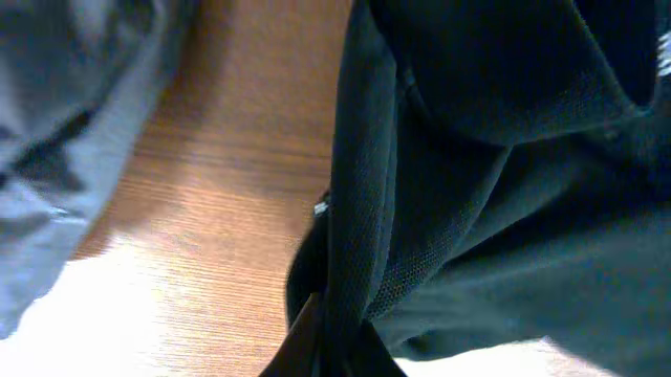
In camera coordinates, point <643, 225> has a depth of 200 mm.
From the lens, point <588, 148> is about 206 mm away.
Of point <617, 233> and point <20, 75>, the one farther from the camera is point <617, 233>.
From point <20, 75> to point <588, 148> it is 281 mm.
